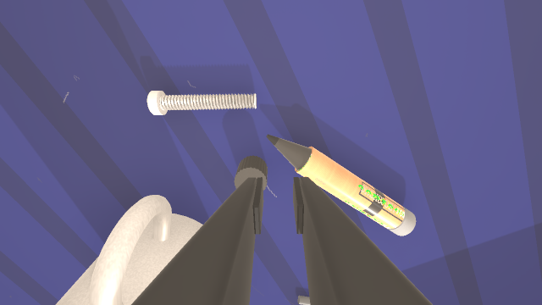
> What's the camera depth reading for the bolt seen at <197, 102>?
The camera is separated from the bolt seen at <197, 102> by 11.9 centimetres.
> Find the distance between the marker seen at <346, 186> and the mug seen at <142, 257>.
The distance separating the marker seen at <346, 186> and the mug seen at <142, 257> is roughly 11.2 centimetres.
> Can you tell how far the marker seen at <346, 186> is from the camera?
Seen from the camera, the marker seen at <346, 186> lies at a depth of 12.8 centimetres.
> Compute the norm of the vector from the bolt seen at <197, 102> to the spot at <465, 243>.
The segment joining the bolt seen at <197, 102> and the spot at <465, 243> has a length of 19.7 centimetres.
> I'd like the distance from the camera to the mug seen at <142, 257>.
The distance from the camera to the mug seen at <142, 257> is 11.9 centimetres.
